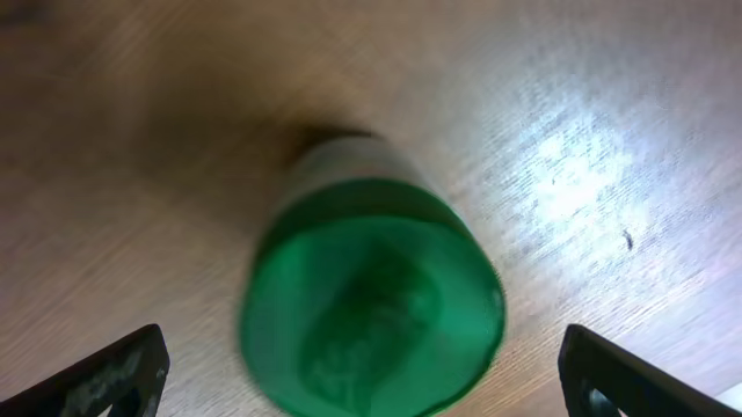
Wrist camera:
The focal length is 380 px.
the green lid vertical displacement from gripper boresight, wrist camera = Up: 1.3 cm.
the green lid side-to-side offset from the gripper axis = Right: 0.2 cm.
